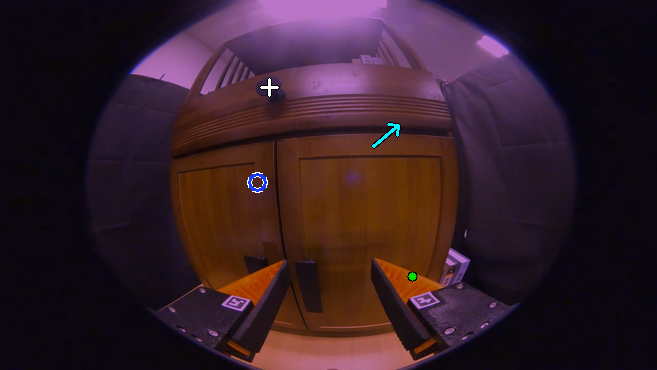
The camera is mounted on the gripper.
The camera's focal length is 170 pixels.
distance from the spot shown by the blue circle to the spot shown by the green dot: 22.0 cm
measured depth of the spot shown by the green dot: 9.5 cm
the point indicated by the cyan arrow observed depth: 18.9 cm
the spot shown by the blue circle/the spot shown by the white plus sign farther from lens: the spot shown by the blue circle
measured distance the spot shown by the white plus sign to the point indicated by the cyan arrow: 18.0 cm
